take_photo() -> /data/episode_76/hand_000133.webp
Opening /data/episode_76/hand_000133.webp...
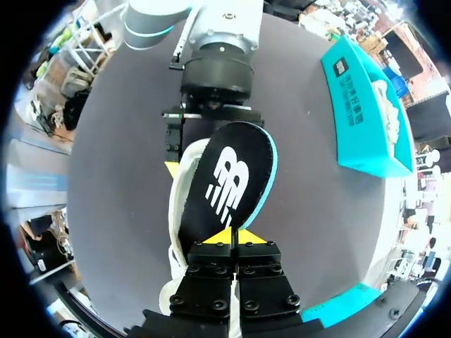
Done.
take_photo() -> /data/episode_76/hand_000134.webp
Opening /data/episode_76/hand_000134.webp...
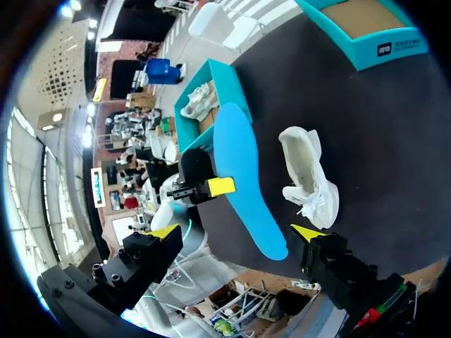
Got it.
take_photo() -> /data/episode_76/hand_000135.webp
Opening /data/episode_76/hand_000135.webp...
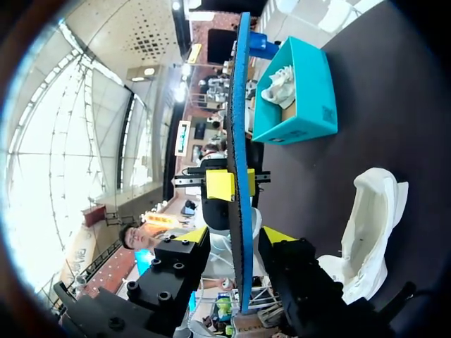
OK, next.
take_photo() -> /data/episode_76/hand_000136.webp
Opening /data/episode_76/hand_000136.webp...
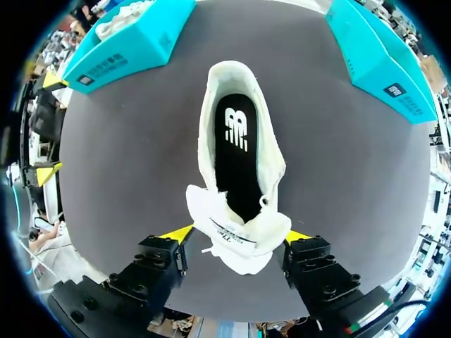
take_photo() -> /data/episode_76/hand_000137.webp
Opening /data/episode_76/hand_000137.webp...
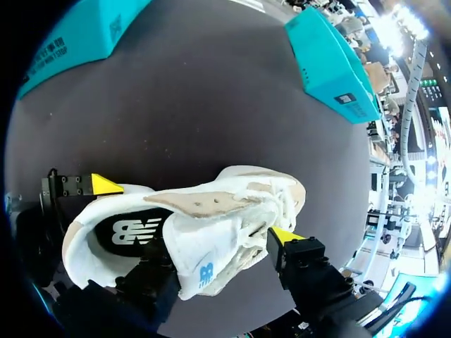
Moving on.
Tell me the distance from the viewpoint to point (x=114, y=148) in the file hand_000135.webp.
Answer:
~169.7 in
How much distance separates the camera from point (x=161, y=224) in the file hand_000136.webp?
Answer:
~9.9 in
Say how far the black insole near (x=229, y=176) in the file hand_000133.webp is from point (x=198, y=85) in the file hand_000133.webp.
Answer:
~3.1 in
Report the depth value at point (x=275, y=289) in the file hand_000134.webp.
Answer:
~58.7 in
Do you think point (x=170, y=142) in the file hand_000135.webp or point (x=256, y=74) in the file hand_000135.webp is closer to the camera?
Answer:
Point (x=256, y=74) in the file hand_000135.webp
